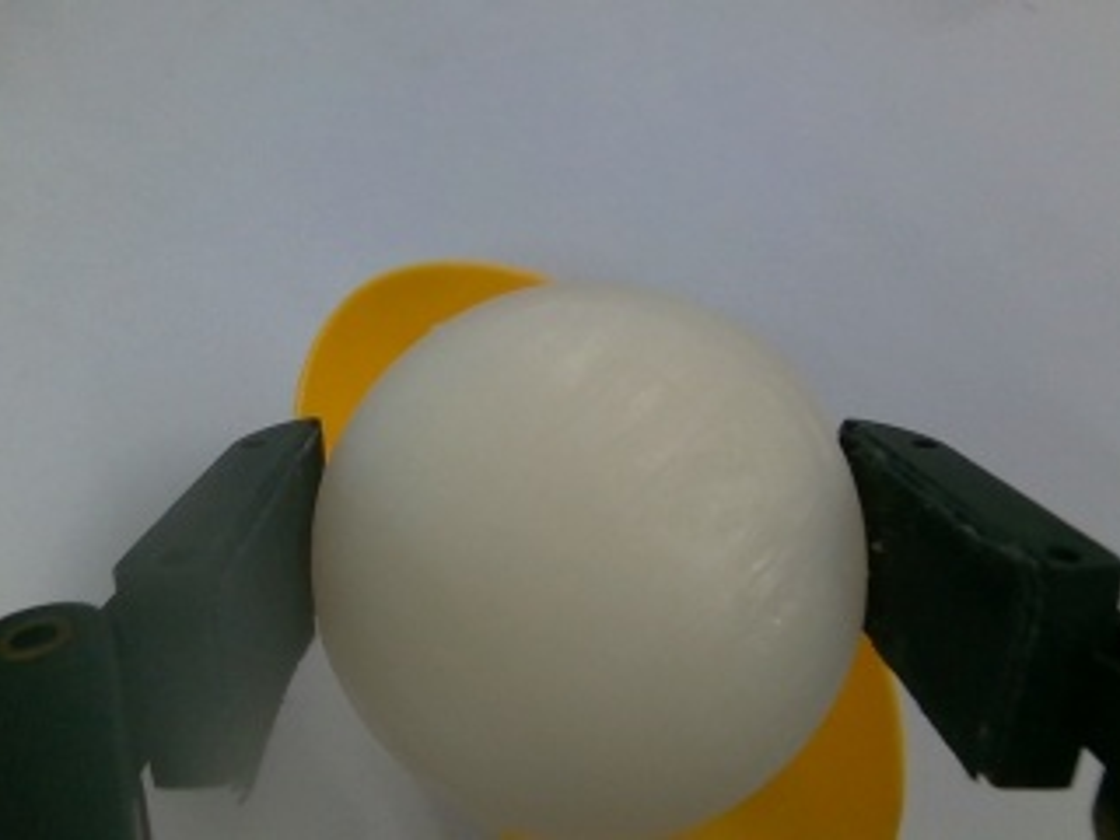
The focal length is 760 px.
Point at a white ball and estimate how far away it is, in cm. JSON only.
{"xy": [589, 533], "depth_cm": 7.4}
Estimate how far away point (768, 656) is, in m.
0.07
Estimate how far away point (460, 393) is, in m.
0.08
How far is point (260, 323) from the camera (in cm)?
21.5
